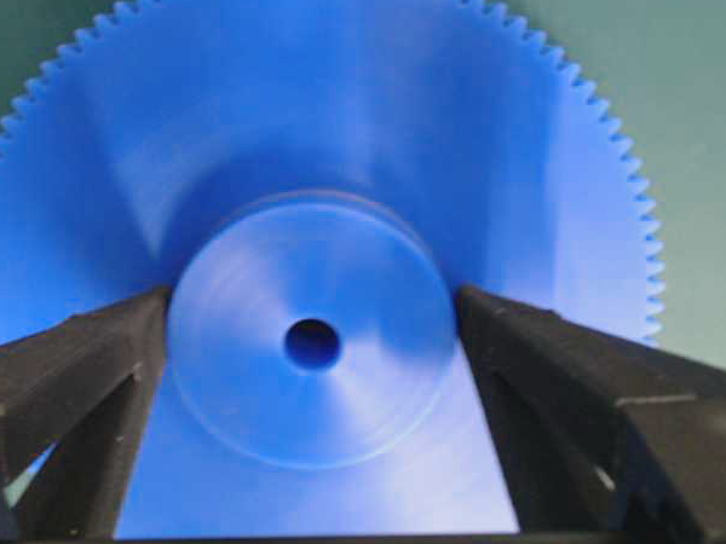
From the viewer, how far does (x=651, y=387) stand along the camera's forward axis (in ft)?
0.346

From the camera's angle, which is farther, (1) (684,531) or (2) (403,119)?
(2) (403,119)

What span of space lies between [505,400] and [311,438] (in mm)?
58

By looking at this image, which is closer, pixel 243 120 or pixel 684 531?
pixel 684 531

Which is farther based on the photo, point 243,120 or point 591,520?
point 243,120

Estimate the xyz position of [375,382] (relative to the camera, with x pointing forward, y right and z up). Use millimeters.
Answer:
(184, 3, -26)

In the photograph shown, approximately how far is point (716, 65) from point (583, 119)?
0.040m

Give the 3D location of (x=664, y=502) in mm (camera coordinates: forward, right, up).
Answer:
(89, 35, -27)

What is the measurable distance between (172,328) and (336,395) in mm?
42

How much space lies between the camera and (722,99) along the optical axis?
0.629ft

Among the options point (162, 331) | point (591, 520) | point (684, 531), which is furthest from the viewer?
point (162, 331)

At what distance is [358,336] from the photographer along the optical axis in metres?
0.180

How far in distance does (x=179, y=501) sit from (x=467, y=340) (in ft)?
0.294

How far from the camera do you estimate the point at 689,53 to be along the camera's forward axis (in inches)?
7.37

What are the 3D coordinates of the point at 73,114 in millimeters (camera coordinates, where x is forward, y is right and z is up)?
(171, -65, 36)

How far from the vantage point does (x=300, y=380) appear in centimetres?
18.2

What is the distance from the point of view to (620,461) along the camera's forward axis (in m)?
0.100

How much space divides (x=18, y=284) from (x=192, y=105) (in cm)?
6.2

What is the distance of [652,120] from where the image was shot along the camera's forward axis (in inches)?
7.58

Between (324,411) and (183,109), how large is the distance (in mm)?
78

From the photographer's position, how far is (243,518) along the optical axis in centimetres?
20.5

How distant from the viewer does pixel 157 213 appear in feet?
0.591

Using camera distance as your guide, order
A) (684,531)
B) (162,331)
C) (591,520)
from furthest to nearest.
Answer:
1. (162,331)
2. (591,520)
3. (684,531)
